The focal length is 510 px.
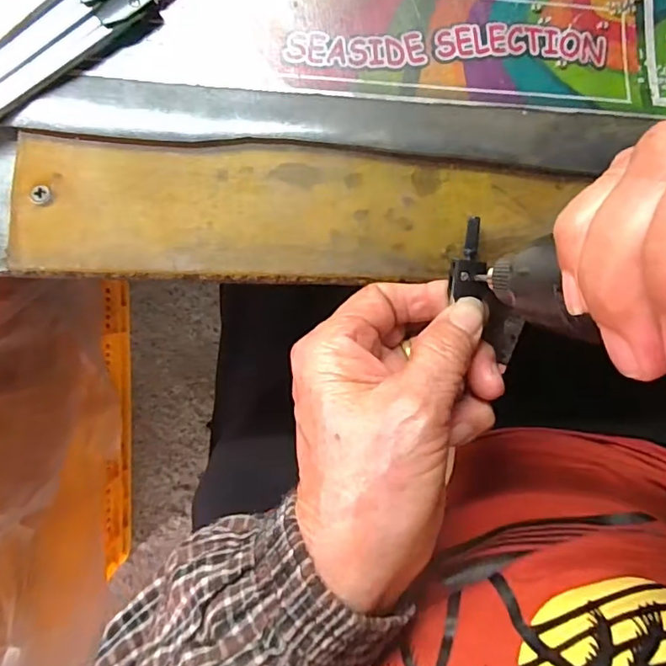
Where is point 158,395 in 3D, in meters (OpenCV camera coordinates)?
(-0.280, 0.089, 0.865)

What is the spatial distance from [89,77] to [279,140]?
8.6cm

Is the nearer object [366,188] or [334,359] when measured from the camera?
[334,359]

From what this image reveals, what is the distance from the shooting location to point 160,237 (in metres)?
0.213

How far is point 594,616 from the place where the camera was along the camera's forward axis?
8.15 inches

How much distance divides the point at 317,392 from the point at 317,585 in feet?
0.193

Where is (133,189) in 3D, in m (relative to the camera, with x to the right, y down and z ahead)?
(-0.084, -0.063, 0.212)

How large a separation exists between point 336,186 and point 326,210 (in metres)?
0.011

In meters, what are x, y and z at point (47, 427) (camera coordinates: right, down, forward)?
(-0.270, 0.082, 0.516)

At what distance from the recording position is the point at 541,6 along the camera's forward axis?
21.6 centimetres

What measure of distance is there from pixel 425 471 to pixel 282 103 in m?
0.157

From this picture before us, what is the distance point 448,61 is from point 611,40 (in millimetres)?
80

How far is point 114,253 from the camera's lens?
212 millimetres

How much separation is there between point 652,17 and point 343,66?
0.502 ft

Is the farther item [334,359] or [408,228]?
[408,228]

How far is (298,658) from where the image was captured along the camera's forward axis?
0.179m

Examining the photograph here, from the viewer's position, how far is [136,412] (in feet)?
2.840

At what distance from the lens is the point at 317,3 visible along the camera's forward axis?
21.2cm

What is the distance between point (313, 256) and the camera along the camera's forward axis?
21.8cm

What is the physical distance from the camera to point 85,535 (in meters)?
0.634
